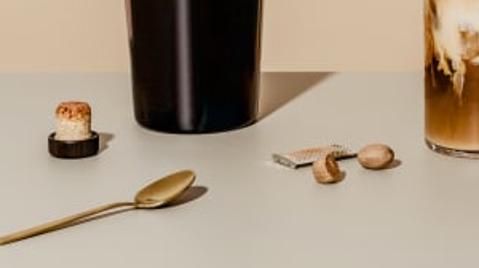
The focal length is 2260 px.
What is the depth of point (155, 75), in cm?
148.3
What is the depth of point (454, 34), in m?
1.412
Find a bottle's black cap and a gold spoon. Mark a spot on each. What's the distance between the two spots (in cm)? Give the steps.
Bottle's black cap: pixel (74, 147), depth ≈ 143.6 cm
Gold spoon: pixel (139, 201), depth ≈ 134.2 cm
Offset across the image ≈ 5.7 cm
Depth offset = 143.6 - 134.2 = 9.4 cm
Total distance = √(offset across the image² + depth offset²) = √(5.7² + 9.4²) = 11.0 cm
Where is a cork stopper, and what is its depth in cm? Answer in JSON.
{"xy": [72, 131], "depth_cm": 144.0}
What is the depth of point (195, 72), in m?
1.476
